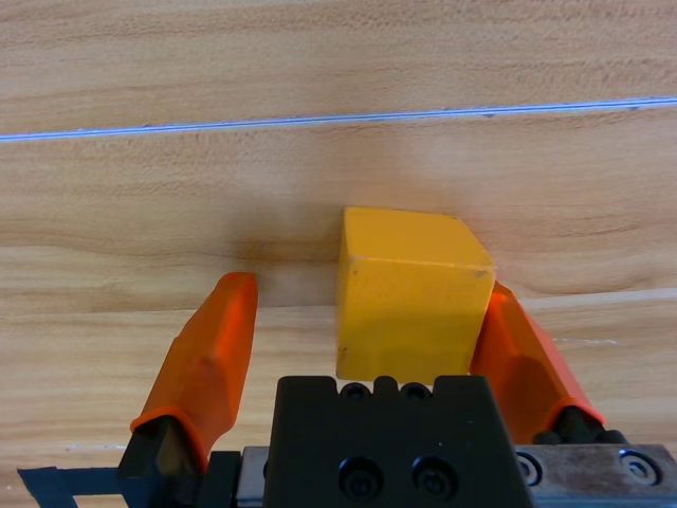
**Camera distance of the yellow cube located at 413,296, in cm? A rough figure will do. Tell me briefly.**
The depth of the yellow cube located at 413,296 is 11 cm.

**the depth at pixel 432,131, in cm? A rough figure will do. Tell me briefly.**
In camera coordinates, pixel 432,131 has a depth of 13 cm.

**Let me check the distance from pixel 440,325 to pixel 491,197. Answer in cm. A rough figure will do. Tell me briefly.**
Between pixel 440,325 and pixel 491,197, the distance is 5 cm.

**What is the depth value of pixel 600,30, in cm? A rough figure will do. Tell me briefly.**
Pixel 600,30 is at a depth of 11 cm.

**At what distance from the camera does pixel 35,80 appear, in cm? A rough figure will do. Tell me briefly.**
The estimated depth of pixel 35,80 from the camera is 12 cm.

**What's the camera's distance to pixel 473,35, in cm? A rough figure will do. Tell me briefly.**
In camera coordinates, pixel 473,35 has a depth of 11 cm.

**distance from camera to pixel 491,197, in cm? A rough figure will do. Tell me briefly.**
Pixel 491,197 appears at a camera distance of 13 cm.

